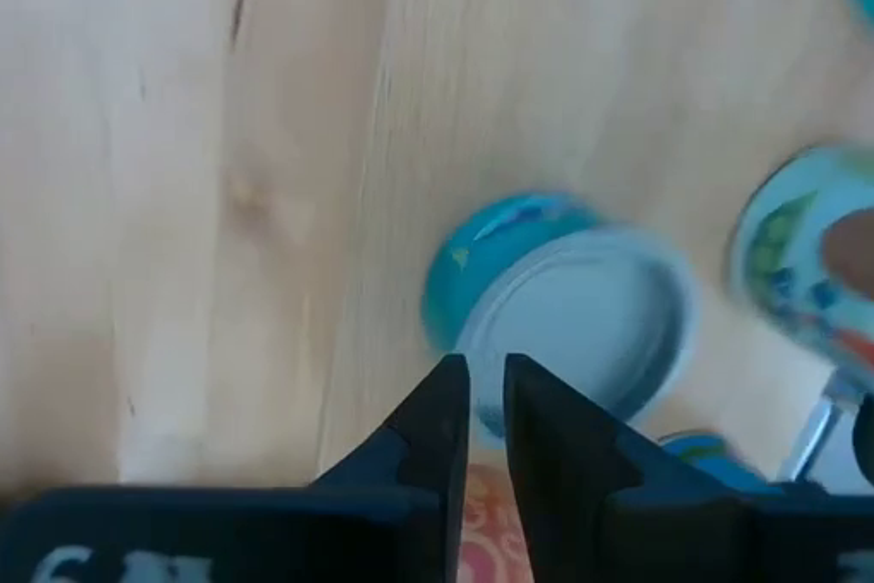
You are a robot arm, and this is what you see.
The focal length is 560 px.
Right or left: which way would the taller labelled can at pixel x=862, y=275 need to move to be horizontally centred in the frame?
Left.

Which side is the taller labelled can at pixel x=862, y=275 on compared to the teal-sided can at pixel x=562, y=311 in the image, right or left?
Right.

